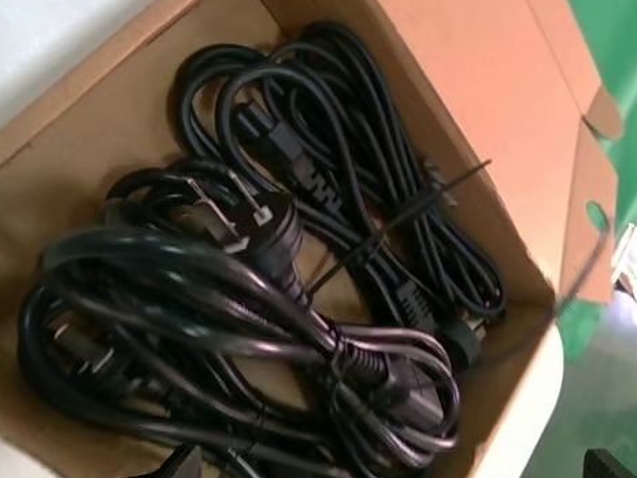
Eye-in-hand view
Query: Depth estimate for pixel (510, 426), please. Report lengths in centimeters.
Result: 35.7
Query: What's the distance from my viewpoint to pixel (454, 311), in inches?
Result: 11.3
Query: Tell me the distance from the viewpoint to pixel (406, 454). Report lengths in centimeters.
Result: 22.4
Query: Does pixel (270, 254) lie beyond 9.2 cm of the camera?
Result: Yes
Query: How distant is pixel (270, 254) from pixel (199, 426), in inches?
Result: 3.7
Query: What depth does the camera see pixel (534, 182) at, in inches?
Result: 12.0
